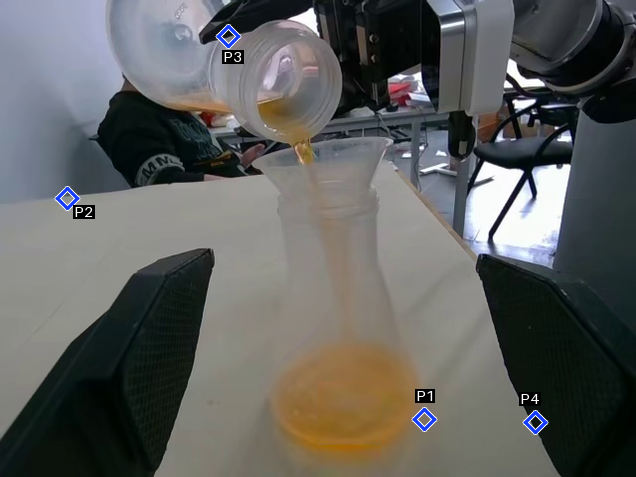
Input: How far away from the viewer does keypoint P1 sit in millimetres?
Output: The depth is 223 mm.
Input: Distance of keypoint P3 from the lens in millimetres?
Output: Depth: 167 mm.
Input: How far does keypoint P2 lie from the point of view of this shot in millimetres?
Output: I'd say 776 mm.
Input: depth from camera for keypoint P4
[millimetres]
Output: Its depth is about 76 mm.
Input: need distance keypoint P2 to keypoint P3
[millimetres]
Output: roughly 762 mm
